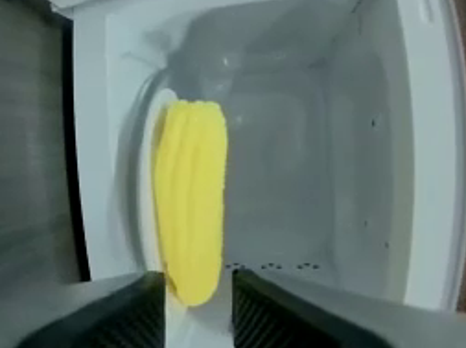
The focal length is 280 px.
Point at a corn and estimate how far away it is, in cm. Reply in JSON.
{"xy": [188, 199], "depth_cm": 18.4}
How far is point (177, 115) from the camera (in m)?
0.18
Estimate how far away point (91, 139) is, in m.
0.16
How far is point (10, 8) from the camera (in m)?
0.13
